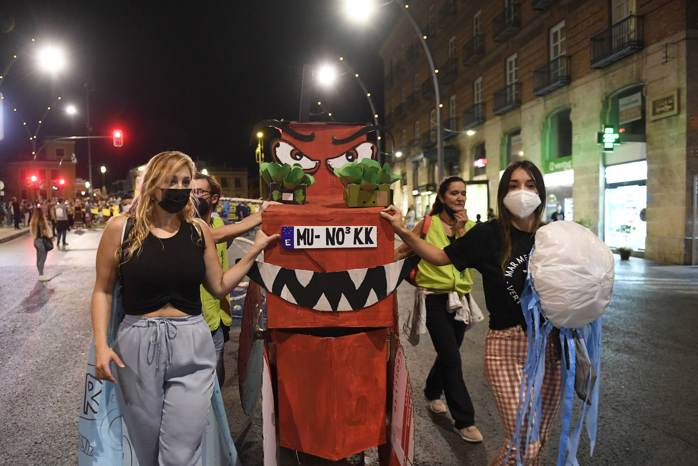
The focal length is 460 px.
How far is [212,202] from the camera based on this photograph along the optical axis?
3.66 metres

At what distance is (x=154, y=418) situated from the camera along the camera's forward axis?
7.28 ft

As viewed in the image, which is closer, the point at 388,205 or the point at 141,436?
the point at 141,436

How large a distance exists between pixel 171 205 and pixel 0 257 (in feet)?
52.7

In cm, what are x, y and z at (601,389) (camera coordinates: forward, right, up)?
(441, 240, -149)

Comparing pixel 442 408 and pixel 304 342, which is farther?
pixel 442 408

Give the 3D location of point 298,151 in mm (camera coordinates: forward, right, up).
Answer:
(3607, -394, 635)

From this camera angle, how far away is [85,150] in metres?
77.8

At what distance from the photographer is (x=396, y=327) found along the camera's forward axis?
2895 millimetres

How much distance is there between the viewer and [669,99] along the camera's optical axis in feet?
45.2

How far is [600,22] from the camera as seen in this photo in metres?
16.2

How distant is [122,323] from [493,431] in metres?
2.86

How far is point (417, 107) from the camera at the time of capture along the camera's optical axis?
3662cm

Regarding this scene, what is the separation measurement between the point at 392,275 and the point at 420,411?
6.50 feet

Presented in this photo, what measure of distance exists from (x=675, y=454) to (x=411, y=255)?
2.37 meters

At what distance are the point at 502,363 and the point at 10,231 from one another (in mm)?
29830

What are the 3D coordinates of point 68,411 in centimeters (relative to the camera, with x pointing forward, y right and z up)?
(402, -243, -155)

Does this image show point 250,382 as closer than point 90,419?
No

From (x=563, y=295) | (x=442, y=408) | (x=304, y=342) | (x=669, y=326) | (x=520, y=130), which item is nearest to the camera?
(x=563, y=295)

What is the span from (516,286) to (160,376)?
1834mm

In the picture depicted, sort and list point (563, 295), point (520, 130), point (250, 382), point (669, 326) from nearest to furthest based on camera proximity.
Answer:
point (563, 295) → point (250, 382) → point (669, 326) → point (520, 130)

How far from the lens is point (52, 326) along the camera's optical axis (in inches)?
267

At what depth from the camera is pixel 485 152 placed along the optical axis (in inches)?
1005
